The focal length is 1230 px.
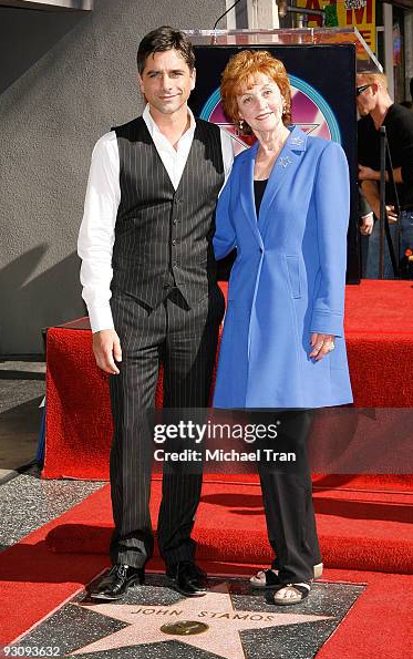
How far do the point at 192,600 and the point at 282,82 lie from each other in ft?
5.50

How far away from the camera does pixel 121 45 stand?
8661 mm

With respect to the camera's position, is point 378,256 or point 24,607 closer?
point 24,607

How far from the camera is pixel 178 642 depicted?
364 centimetres

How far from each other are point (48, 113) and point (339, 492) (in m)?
4.72

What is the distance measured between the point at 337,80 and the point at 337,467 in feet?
6.24

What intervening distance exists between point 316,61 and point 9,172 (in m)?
3.73

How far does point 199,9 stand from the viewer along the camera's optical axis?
8.52 metres

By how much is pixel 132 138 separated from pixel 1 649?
1.60 meters

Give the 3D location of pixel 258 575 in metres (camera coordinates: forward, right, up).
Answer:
(4.08, 0.17, -0.82)

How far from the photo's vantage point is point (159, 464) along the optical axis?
13.3ft

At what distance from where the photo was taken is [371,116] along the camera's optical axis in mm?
7350

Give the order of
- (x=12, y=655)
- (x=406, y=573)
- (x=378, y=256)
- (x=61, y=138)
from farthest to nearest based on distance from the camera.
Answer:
(x=61, y=138)
(x=378, y=256)
(x=406, y=573)
(x=12, y=655)

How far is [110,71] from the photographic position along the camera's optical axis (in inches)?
343

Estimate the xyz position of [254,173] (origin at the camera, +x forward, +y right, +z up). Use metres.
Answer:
(3.83, 0.15, 0.49)

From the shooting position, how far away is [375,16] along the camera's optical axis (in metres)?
21.7

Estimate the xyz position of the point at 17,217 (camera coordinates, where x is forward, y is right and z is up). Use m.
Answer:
(9.09, -1.40, 0.83)

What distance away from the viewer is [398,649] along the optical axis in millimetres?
3484

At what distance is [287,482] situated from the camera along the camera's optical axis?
3.82 meters

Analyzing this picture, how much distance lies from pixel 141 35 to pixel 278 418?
540 cm

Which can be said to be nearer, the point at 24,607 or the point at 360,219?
the point at 24,607

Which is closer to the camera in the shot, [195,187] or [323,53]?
[195,187]

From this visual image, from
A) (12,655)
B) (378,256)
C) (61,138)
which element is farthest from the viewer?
(61,138)
